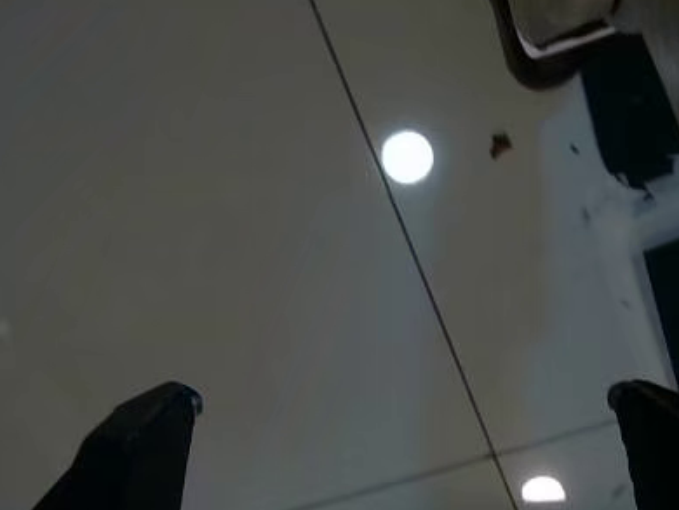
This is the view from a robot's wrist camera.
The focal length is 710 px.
**Question:** Compute the depth of the spot at pixel (491, 507) in camera coordinates. Answer in inches. Leave out the unit.
**Answer:** 30.3

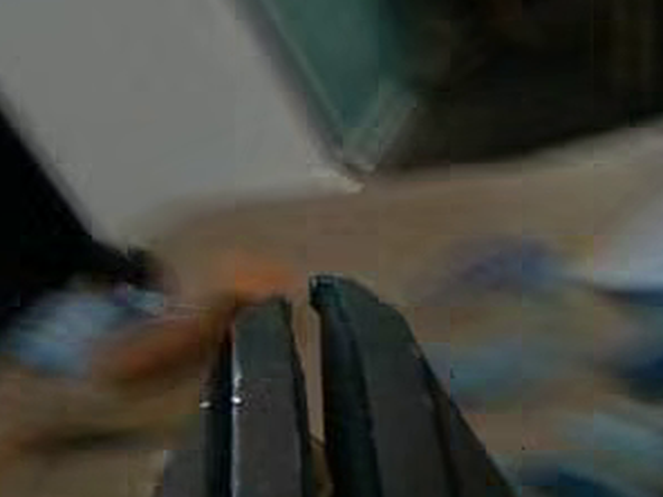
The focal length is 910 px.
**Question:** Compute the depth of the spot at pixel (475, 442) in camera coordinates. Answer in inches. Leave out the unit.
**Answer:** 3.5

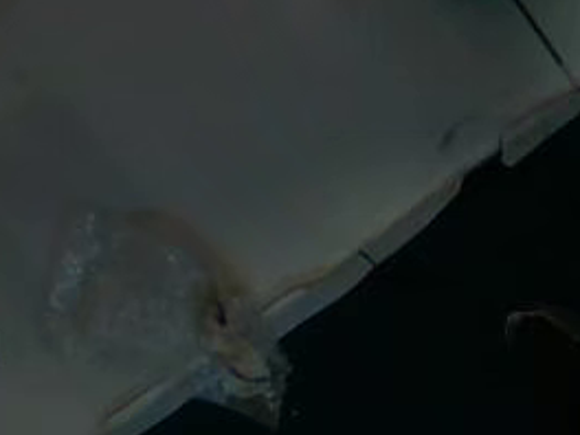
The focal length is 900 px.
**Question:** Compute the depth of the spot at pixel (286, 231) in camera coordinates. Answer in inches. Leave out the unit.
**Answer:** 25.2

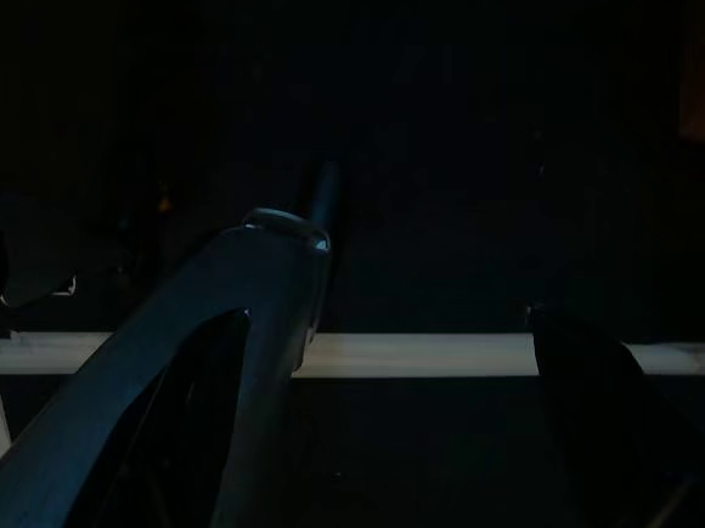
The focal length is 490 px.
**Question:** Compute the depth of the spot at pixel (50, 338) in camera coordinates. Answer in inches. Leave out the unit.
**Answer:** 26.5

